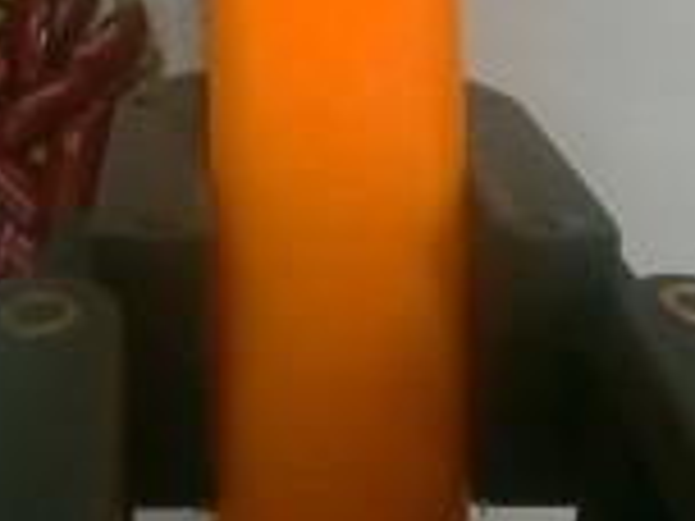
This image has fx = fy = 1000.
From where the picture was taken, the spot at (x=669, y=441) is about 2.6 in away.
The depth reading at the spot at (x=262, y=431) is 3.1 in.
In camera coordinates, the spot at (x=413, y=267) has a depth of 3.1 in.
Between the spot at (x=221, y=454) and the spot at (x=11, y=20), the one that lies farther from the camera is the spot at (x=11, y=20).
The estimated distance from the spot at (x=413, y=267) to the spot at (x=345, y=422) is 0.5 in.
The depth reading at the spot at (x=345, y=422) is 3.1 in.
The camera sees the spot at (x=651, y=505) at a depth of 2.8 in.
